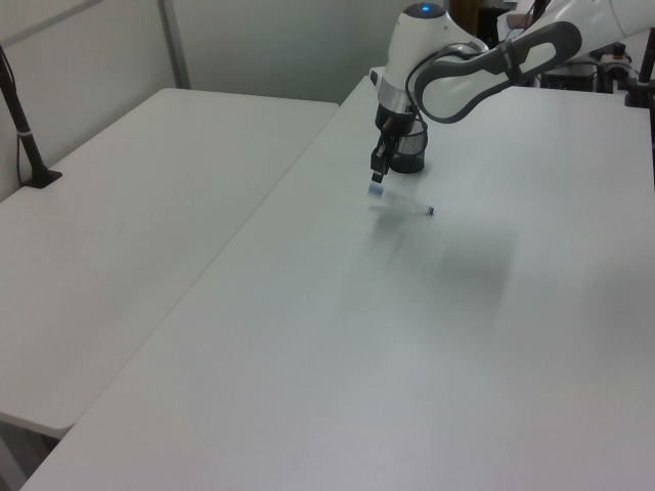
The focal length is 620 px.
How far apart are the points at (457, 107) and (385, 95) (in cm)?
17.9
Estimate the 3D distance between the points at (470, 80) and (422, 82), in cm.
7.8
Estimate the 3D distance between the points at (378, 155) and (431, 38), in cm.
24.0
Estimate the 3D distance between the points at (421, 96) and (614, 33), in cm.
28.9
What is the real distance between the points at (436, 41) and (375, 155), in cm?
24.0
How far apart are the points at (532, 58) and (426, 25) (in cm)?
19.2
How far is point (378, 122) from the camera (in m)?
1.174
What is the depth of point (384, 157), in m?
1.174
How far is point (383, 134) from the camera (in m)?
1.175
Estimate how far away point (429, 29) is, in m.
1.017
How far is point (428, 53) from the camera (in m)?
1.047
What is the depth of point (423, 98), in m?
0.996
